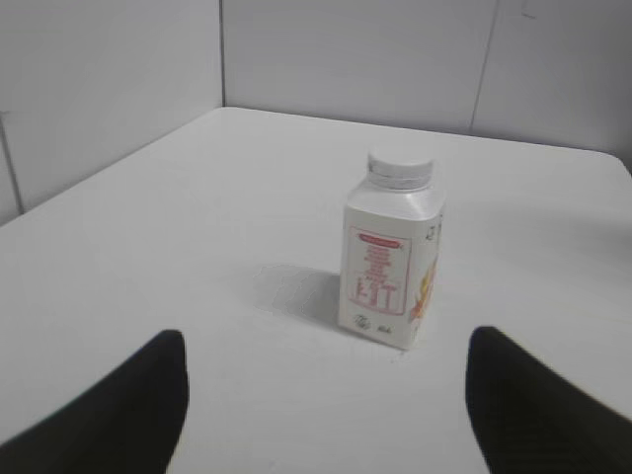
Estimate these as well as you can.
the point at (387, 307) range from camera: 35.6 cm
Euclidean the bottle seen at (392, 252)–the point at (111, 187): 39.6 cm
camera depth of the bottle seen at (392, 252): 33.5 cm
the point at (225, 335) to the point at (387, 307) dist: 12.4 cm
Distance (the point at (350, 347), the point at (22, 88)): 42.8 cm
